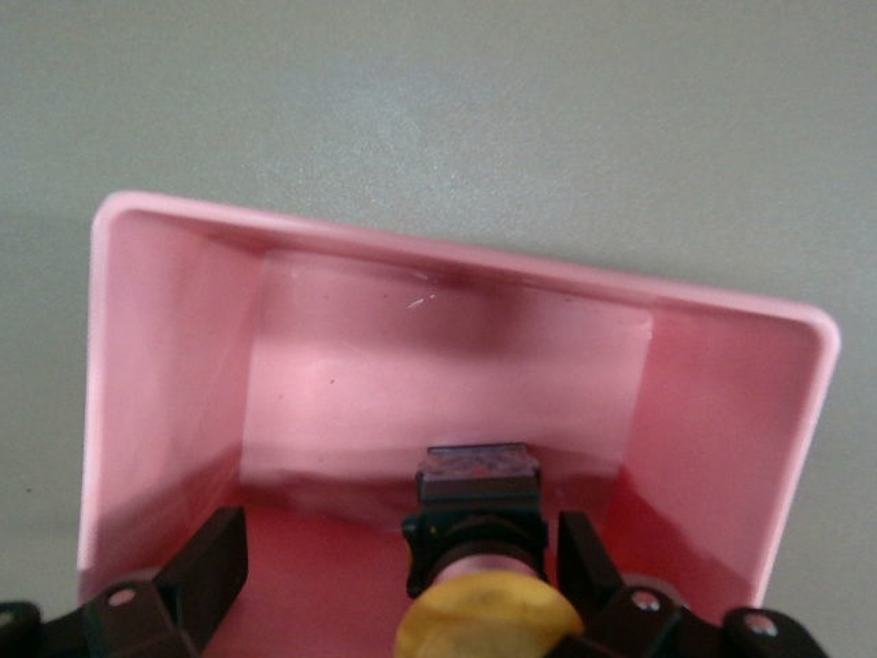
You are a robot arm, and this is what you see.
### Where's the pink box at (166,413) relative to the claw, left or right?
Left.

